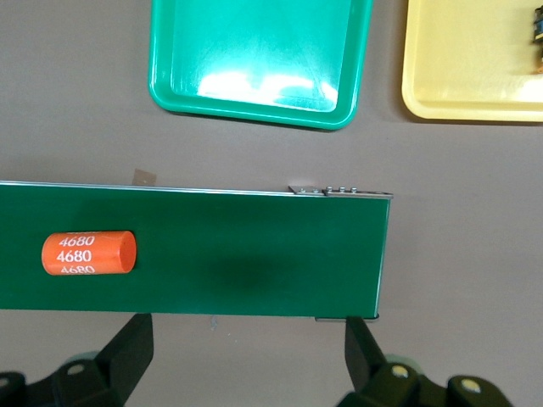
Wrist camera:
### what's the side-to-side gap from the fingers to the green tray located at (277, 61)
1.9 centimetres right.

### what's the side-to-side gap from the fingers to the yellow tray located at (472, 59)
26.7 centimetres right.

### Quick one: depth of the yellow tray located at (472, 59)?
~41.5 centimetres.

### If the end effector travels 10 centimetres straight along where it's pointed, does it stop short of the green tray located at (277, 61)?
Yes.

